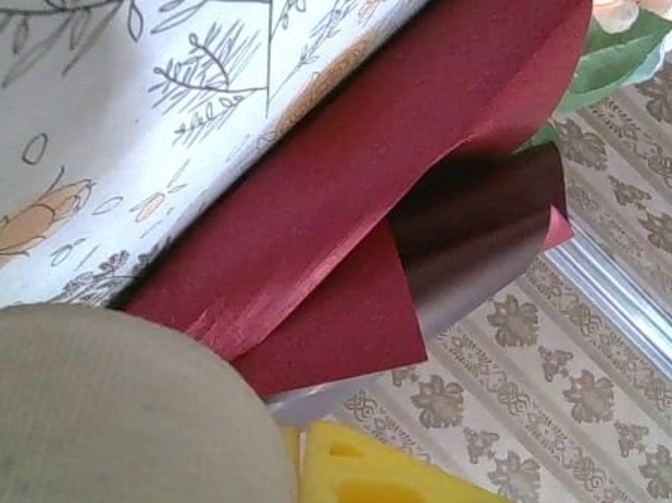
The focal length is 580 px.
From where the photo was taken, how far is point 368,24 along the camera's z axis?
16.4cm

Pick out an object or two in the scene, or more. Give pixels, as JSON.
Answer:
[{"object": "ribbon", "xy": [29, 463]}]

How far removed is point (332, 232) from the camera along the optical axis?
182 millimetres

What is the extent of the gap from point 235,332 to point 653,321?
2.342 feet

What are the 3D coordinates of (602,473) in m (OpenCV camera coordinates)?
(0.333, 0.280, 0.762)

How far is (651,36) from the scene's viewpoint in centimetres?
25.0

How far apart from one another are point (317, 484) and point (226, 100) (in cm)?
7.5

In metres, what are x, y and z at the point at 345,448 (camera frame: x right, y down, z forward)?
(0.001, 0.028, 0.083)

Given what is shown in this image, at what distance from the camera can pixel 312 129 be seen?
0.196 m

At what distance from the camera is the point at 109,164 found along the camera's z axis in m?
0.091

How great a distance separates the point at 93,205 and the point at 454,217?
14.3cm

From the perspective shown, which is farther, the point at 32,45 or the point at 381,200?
the point at 381,200

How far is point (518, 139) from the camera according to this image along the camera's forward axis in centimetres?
23.0

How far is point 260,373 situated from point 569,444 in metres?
0.685

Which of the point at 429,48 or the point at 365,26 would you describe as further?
the point at 429,48

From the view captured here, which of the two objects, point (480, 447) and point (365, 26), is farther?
point (480, 447)

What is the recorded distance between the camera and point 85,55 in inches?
2.40

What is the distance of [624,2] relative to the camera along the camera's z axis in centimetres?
23.8
